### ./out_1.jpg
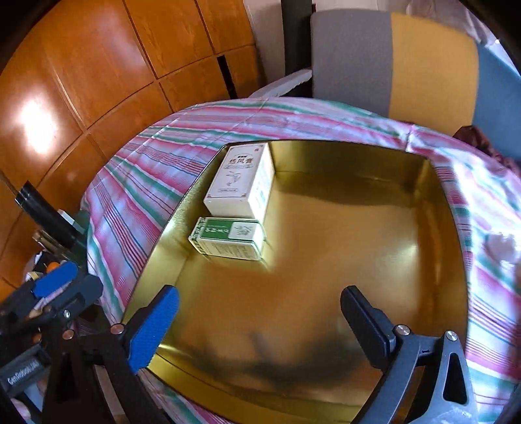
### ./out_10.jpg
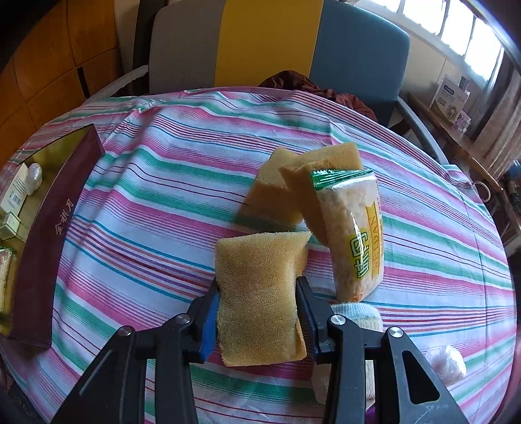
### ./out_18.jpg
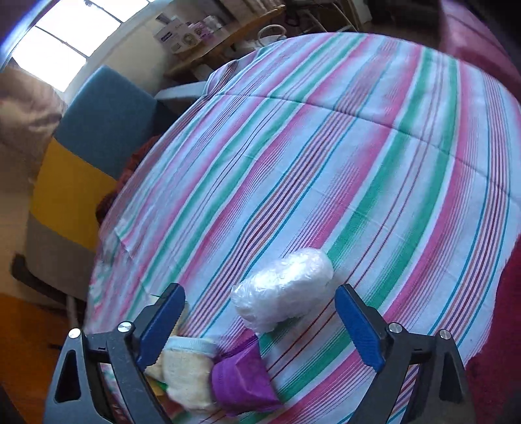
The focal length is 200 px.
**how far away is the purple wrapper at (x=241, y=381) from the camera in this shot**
11.2 cm

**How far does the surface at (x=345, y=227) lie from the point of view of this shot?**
14.5 cm

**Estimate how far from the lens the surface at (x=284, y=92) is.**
23.1 cm

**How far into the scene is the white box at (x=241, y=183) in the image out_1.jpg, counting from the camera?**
20.1 cm

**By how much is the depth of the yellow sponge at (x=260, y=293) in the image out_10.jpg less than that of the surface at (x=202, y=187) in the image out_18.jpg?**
14.9 cm

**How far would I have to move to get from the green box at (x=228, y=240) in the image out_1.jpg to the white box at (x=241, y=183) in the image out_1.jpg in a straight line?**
6.0 cm

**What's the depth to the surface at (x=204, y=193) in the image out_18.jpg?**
23.9 cm

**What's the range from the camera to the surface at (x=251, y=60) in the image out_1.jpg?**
95.8 cm

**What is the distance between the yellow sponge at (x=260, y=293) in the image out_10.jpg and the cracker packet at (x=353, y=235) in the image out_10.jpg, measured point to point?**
6.9 cm

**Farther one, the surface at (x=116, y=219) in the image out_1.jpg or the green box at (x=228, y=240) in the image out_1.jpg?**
the surface at (x=116, y=219) in the image out_1.jpg

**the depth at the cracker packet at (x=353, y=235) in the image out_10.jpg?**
11.8 cm

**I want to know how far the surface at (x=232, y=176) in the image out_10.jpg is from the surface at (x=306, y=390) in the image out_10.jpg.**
20.9 cm

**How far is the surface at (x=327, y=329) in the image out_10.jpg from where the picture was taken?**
7.0 cm

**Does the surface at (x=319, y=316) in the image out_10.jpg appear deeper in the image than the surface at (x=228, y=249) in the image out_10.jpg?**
no

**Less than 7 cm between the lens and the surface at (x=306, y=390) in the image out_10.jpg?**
no

